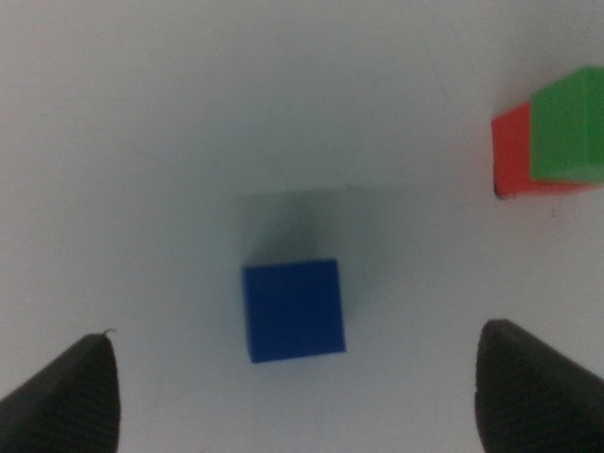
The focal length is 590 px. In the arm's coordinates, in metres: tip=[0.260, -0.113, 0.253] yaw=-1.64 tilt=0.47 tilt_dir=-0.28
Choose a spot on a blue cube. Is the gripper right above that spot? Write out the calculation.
Blue cube: pixel (296, 308)
Spot straight below the gripper: (258, 304)
Gap right in the image ≈ 0.019 m
Gap up in the image ≈ -0.003 m
Image right, in the arm's axes = (cos(yaw), sin(yaw)) = (cos(-1.64), sin(-1.64)) = (-0.069, -0.998)
Image up, in the arm's axes = (-sin(yaw), cos(yaw)) = (0.998, -0.069)
Move = gap right × image right + gap up × image up = 0.019 × (-0.069, -0.998) + (-0.003) × (0.998, -0.069) = (-0.004, -0.019) m
Target = tip + move = (0.260, -0.113) + (-0.004, -0.019) = (0.256, -0.132) m
Distance to move = √((-0.004)² + (-0.019)²) = 0.019 m
Lined up (within 0.02 m)? 0.019 < 0.02, so yes
